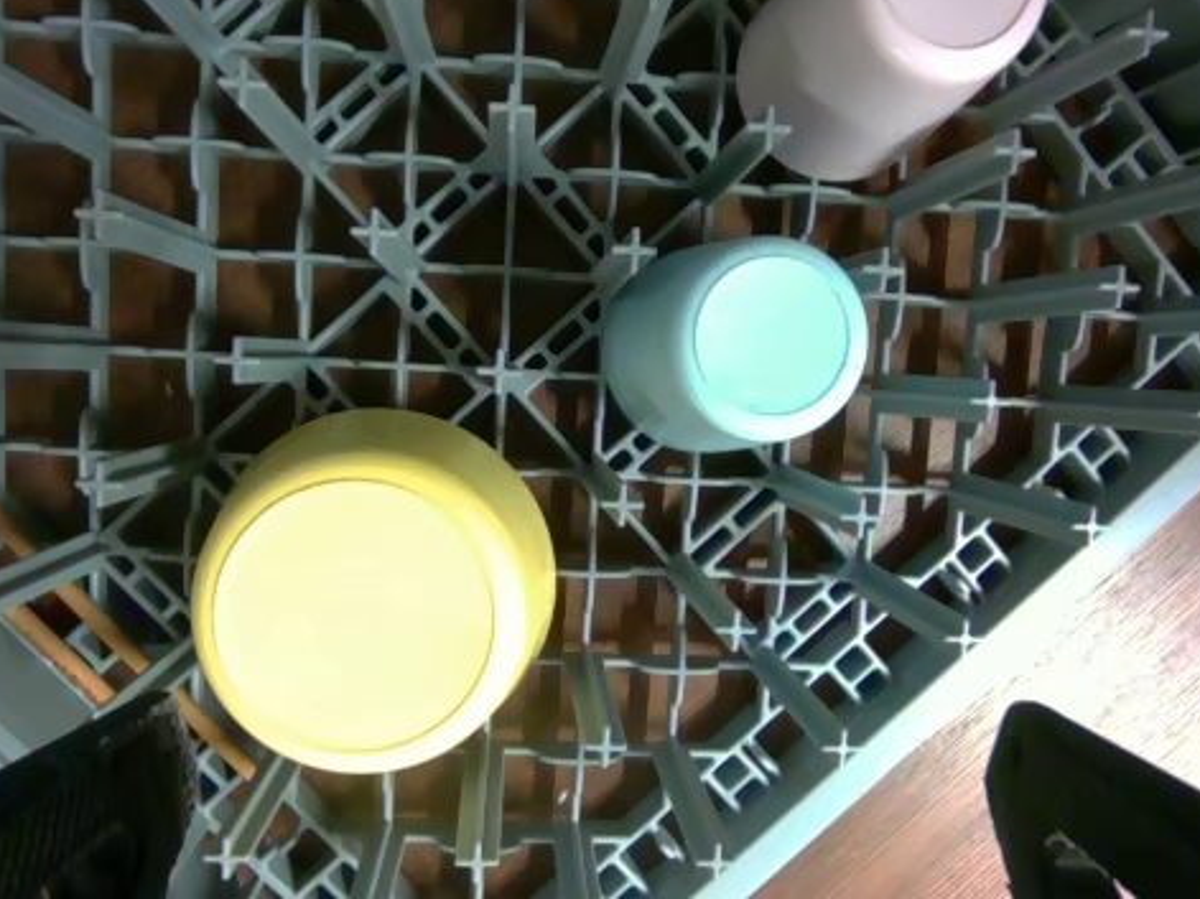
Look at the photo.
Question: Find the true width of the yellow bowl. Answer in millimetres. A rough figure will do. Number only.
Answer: 102

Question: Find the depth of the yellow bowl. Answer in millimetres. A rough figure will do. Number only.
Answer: 238

